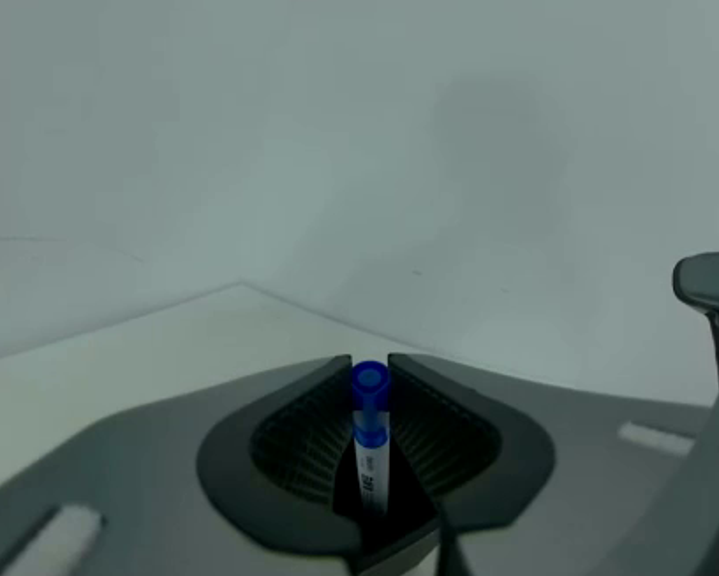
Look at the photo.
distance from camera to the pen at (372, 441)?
around 4.7 inches
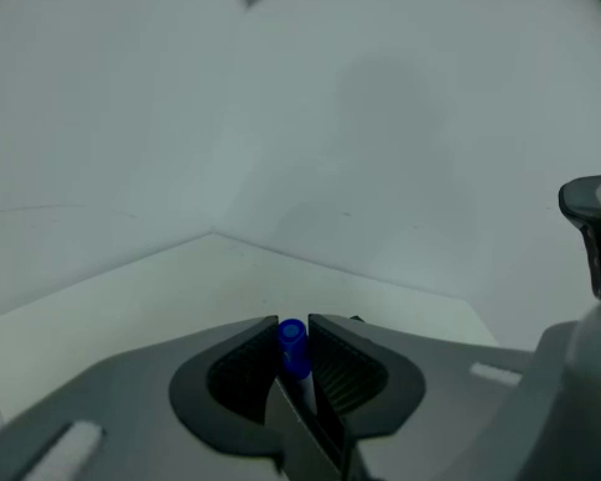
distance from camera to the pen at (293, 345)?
around 3.9 inches
